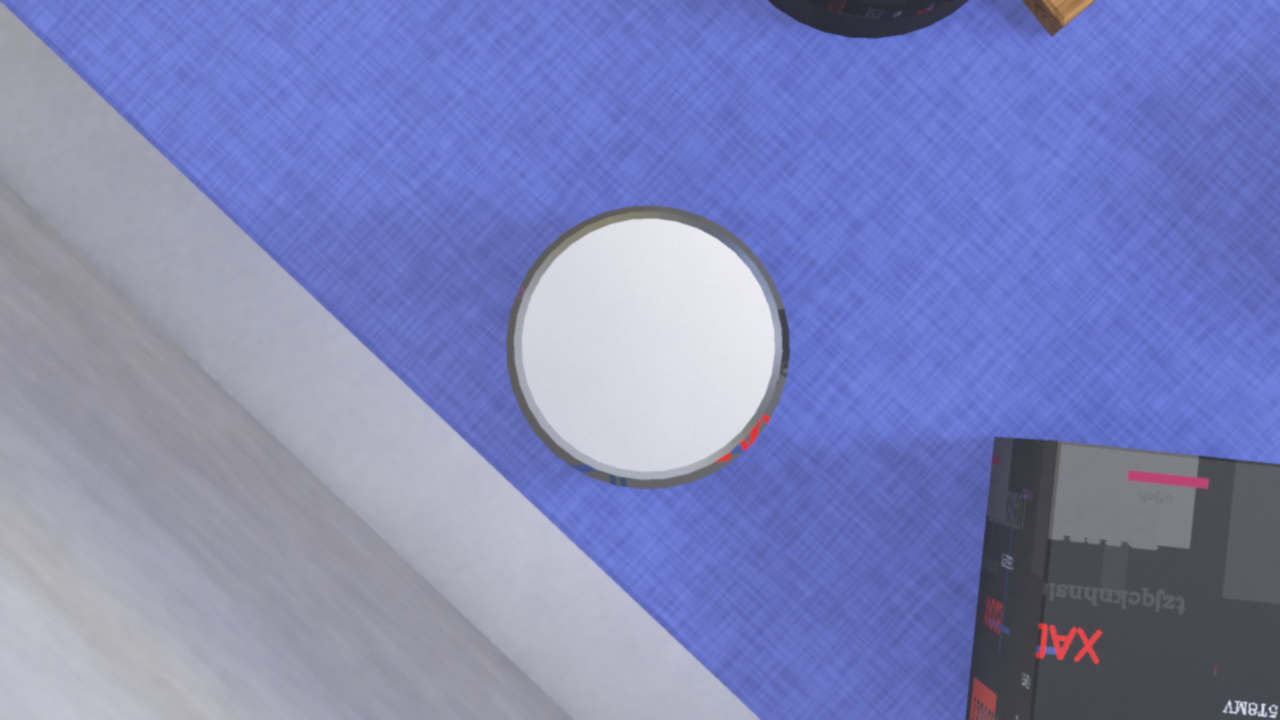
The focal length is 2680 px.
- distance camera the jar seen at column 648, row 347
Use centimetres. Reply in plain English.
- Somewhere near 65.9 centimeters.
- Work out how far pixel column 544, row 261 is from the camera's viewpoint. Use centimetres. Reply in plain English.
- The depth is 66.1 centimeters.
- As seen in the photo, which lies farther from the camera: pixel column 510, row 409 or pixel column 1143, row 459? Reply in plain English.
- Pixel column 510, row 409 lies farther out.
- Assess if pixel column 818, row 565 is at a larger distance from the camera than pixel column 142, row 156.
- No.
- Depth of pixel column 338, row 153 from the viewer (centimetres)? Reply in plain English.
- It's about 76.9 centimeters away.
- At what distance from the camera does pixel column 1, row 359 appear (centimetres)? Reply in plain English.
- That's 101.6 centimeters.
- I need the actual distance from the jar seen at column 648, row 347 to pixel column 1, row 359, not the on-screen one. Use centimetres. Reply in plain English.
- 43.3 centimeters or so.
